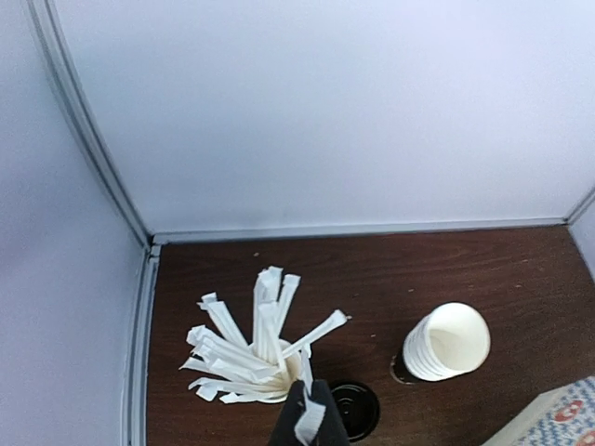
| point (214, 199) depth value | 565 mm |
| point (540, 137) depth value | 493 mm |
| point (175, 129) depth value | 430 mm |
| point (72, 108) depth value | 339 mm |
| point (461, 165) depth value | 550 mm |
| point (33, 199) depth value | 279 mm |
